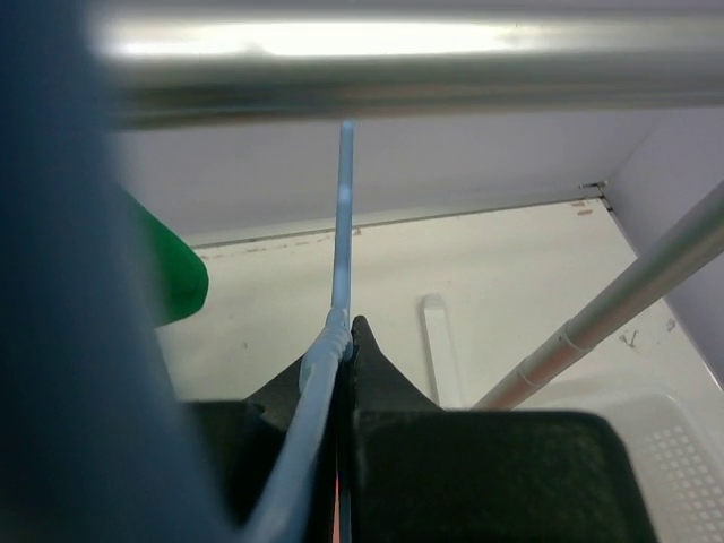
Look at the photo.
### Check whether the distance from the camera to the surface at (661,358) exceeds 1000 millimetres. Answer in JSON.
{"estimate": false}

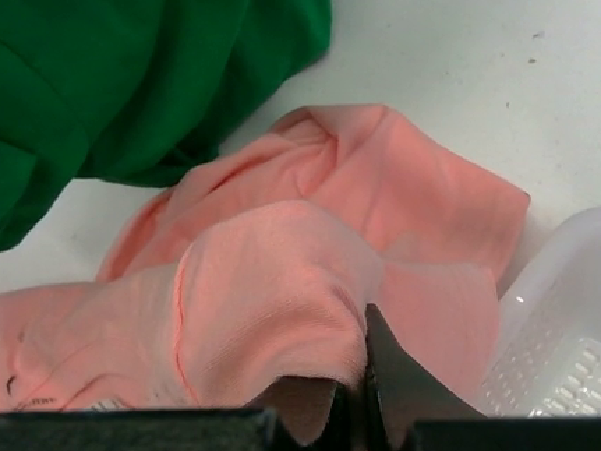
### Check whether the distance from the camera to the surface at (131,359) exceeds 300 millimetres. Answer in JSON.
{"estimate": true}

